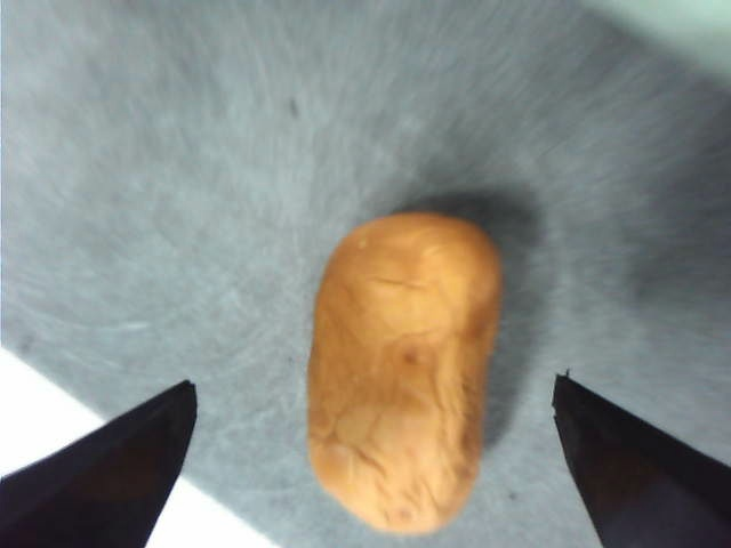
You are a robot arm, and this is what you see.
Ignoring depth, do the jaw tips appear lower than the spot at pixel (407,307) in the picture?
yes
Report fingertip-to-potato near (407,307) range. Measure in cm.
2.2
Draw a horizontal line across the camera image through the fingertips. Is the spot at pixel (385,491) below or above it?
below
